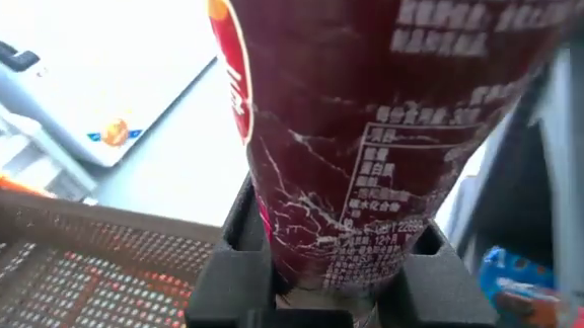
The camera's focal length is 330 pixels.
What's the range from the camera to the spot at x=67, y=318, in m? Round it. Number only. 0.38
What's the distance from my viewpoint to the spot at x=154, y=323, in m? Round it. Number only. 0.36
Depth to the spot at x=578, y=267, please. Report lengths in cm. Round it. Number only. 21
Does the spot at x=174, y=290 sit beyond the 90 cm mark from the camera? no
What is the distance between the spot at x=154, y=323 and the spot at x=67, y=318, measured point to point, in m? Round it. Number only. 0.11
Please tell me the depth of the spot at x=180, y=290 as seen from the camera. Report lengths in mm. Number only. 375
